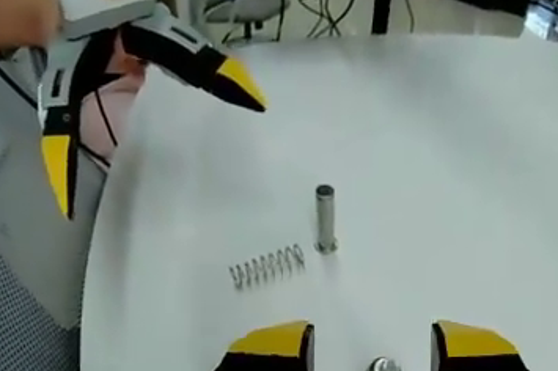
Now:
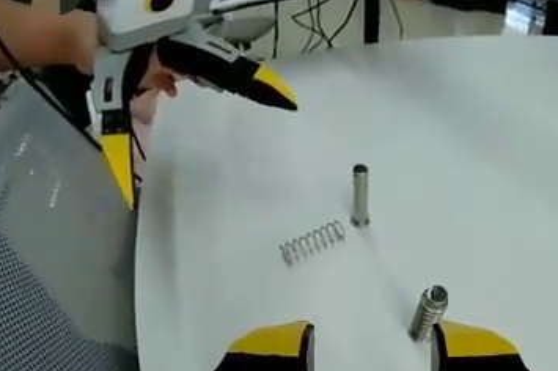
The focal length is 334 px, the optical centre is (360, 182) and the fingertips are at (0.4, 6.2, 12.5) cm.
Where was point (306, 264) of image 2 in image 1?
[258, 290]
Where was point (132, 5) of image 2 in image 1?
out of view
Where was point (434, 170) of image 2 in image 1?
[422, 188]
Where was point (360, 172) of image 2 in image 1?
[324, 194]
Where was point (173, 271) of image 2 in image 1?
[124, 278]
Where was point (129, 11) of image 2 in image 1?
out of view
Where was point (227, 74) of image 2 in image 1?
[190, 66]
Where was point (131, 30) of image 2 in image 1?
[84, 16]
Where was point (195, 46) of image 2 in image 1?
[159, 33]
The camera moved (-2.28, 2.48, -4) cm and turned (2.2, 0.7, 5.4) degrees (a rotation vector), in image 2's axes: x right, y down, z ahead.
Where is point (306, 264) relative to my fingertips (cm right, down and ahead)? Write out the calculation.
Match in image 1: (258, 290)
Lens distortion: too large to triangulate
Estimated depth ≈ 24.8 cm
Right of the camera ≈ -4.1 cm
Down from the camera ≈ 6.3 cm
From the fingertips = (right, down, depth) - fingertips = (-4.1, 6.3, 24.8) - (0.4, 6.2, 12.5) = (-4.5, 0.1, 12.3) cm
Between the fingers? no
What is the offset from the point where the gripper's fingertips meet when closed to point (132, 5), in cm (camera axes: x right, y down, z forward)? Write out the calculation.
Match in image 1: out of view, so can't triangulate
Estimated depth ≈ 15.0 cm
Right of the camera ≈ -14.2 cm
Down from the camera ≈ -11.1 cm
From the fingertips = (right, down, depth) - fingertips = (-14.2, -11.1, 15.0) - (0.4, 6.2, 12.5) = (-14.6, -17.3, 2.5) cm
Between the fingers? no
